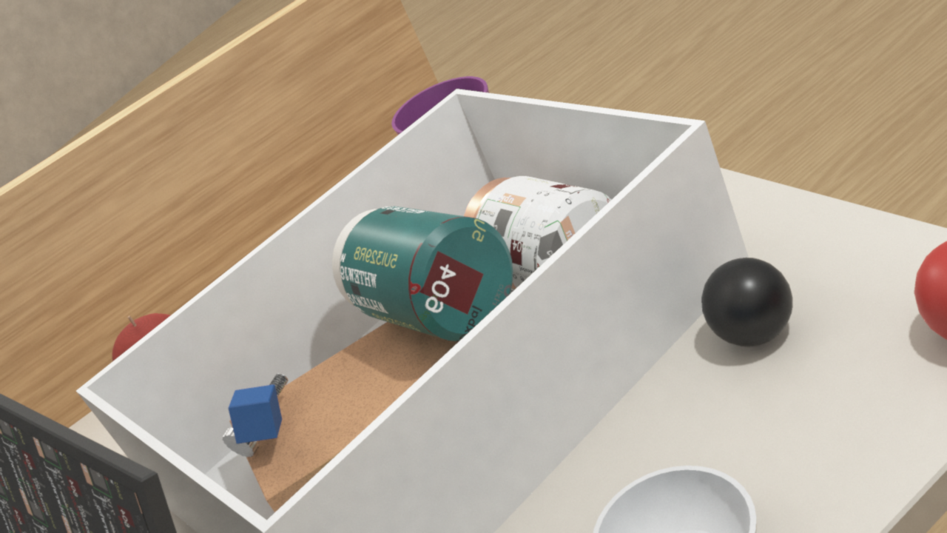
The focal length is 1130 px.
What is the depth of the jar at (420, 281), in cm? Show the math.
Real size ≈ 7.8 cm
Opposite edges: (412, 329), (432, 212)
Size in the image = √((432 − 412)² + (329 − 212)²) = 119 px
Distance from the camera = focal length × real size / size in the image = 1130 × 7.8 / 119 = 74.1 cm
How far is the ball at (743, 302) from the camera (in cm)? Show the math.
Real size ≈ 5.5 cm
Opposite edges: (701, 302), (792, 302)
Size in the image = 792 − 701 = 91 px
Distance from the camera = focal length × real size / size in the image = 1130 × 5.5 / 91 = 68.3 cm
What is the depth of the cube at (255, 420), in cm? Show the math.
Real size ≈ 3.4 cm
Opposite edges: (251, 388), (259, 440)
Size in the image = √((259 − 251)² + (440 − 388)²) = 53 px
Distance from the camera = focal length × real size / size in the image = 1130 × 3.4 / 53 = 72.5 cm
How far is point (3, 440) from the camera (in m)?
0.607
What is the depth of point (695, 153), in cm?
73.8
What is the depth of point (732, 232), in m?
0.779
